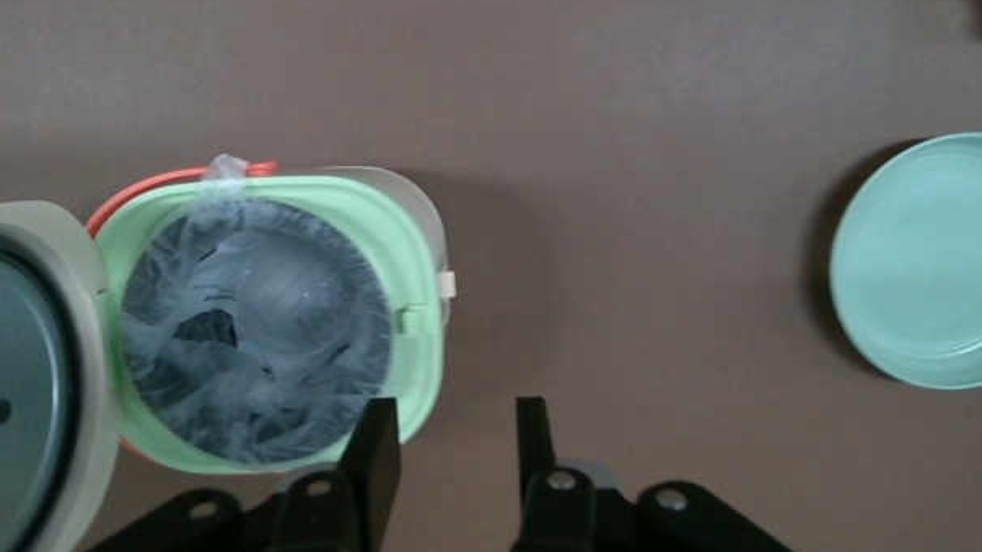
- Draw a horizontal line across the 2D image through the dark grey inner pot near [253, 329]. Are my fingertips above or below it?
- below
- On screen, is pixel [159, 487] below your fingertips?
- yes
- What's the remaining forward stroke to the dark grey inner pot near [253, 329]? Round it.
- ~0.15 meters
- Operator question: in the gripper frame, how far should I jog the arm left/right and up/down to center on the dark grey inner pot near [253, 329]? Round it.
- 0.11 meters left, 0.03 meters down
